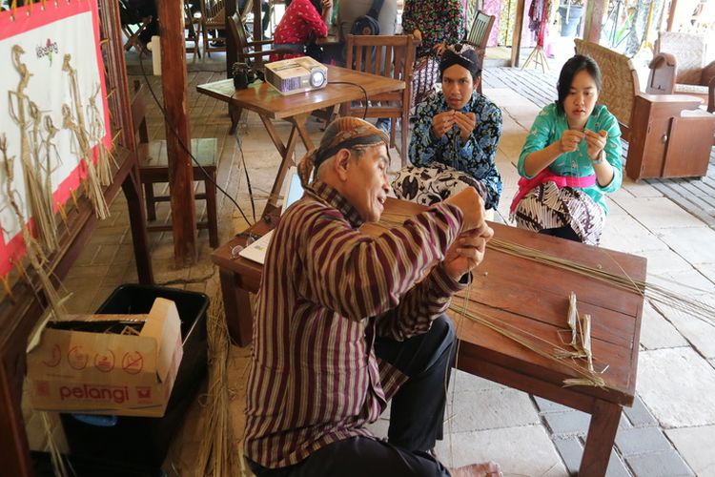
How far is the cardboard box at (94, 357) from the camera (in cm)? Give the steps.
Edge pixels: (26, 358), (182, 357)
Actual size ≈ 36.6 cm
Apparent size = sqrt((182 - 26)^2 + (358 - 357)^2) = 156 px
Focal length ≈ 640 px
Depth = focal length * actual size / apparent size = 640 * 36.6 / 156 = 150.2 cm
